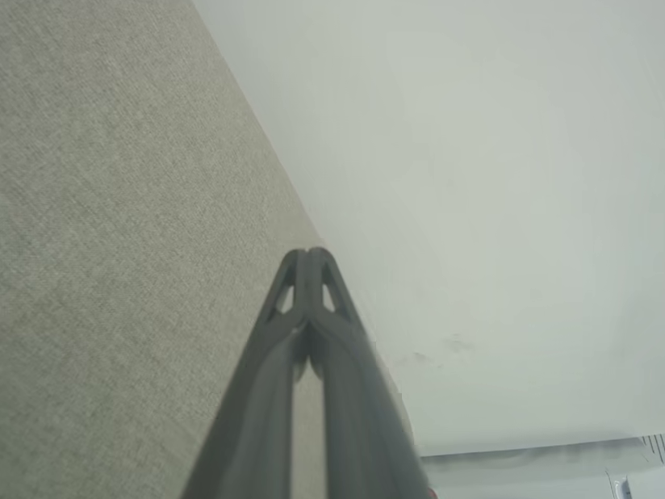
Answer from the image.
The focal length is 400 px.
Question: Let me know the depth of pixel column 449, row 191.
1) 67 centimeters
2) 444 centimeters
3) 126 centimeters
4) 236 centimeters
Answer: 1)

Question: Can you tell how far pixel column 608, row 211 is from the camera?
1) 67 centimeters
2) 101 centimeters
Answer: 1)

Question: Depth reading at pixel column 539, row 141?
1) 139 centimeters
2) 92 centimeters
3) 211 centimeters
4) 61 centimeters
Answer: 4)

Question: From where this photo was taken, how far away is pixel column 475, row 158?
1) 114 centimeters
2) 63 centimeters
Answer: 2)

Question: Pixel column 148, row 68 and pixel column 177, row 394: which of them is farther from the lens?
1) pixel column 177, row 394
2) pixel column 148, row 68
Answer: 2)

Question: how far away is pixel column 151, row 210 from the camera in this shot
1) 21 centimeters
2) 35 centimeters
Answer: 1)

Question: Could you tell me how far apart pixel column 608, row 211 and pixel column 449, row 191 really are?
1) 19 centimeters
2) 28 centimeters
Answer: 2)

